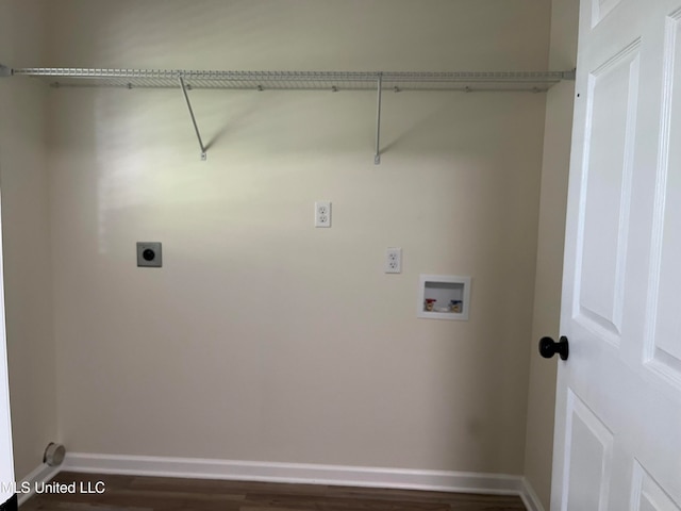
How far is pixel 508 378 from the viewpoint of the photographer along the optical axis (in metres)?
1.83

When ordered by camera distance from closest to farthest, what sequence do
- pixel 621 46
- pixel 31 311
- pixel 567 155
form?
pixel 621 46 < pixel 567 155 < pixel 31 311

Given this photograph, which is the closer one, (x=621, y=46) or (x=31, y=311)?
(x=621, y=46)

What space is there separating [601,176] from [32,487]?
100 inches

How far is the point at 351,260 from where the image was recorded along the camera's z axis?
1.81 m

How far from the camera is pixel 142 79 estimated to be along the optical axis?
1709mm

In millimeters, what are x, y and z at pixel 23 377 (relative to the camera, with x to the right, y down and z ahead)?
(-1434, 552, 1750)

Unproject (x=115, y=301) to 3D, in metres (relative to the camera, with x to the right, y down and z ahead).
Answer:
(-1.10, 0.23, 1.88)

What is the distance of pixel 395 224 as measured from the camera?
5.86 ft

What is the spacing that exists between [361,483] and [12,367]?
168 centimetres

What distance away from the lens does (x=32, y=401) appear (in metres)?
1.80

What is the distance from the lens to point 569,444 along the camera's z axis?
1.01m

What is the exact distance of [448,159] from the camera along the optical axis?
1746 millimetres

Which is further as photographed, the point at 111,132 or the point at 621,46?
the point at 111,132

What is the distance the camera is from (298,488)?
186 centimetres

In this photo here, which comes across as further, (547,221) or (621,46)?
(547,221)

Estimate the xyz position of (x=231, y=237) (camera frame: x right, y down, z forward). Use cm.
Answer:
(-52, -8, 183)

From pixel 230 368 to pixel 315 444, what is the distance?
56 centimetres

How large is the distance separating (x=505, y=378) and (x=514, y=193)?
866mm

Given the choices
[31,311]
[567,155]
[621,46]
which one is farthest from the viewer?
[31,311]

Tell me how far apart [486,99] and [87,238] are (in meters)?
1.97

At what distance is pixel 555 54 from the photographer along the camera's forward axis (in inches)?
63.8

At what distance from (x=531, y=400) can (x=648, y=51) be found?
153cm
